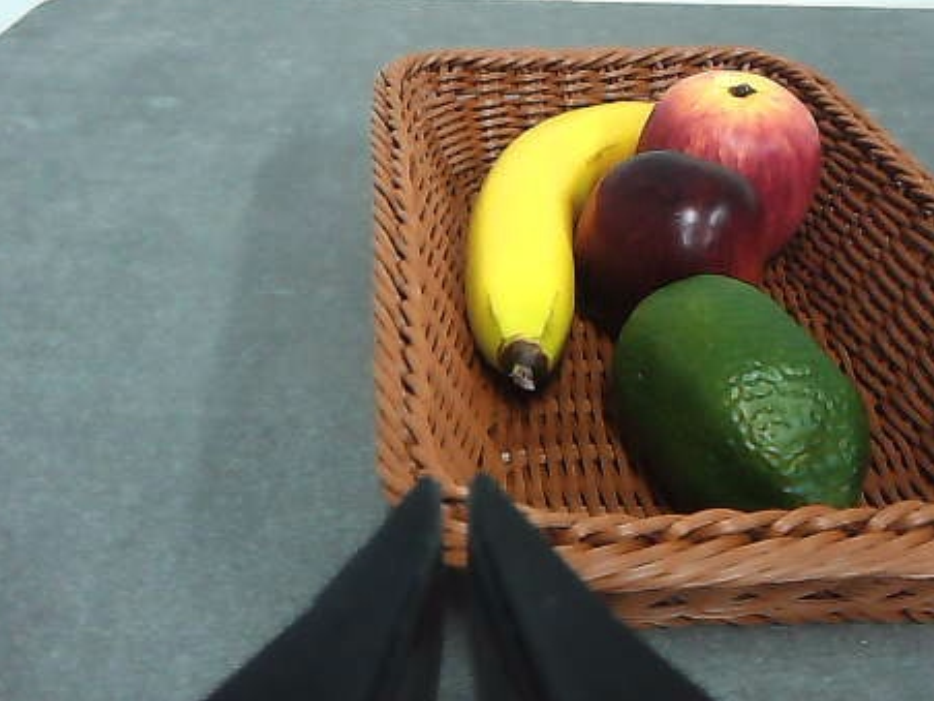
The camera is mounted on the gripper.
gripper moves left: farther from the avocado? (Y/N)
Y

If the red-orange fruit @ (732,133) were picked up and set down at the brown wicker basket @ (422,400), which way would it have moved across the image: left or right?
left

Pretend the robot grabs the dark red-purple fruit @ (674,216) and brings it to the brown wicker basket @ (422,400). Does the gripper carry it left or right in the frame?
left

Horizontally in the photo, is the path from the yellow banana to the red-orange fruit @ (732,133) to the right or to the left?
right

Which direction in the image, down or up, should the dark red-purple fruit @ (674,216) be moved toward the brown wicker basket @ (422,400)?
down

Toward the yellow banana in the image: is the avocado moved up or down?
up

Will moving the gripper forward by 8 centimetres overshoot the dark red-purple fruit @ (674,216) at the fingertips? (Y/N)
N

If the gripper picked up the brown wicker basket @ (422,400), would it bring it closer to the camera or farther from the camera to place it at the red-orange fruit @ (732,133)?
farther

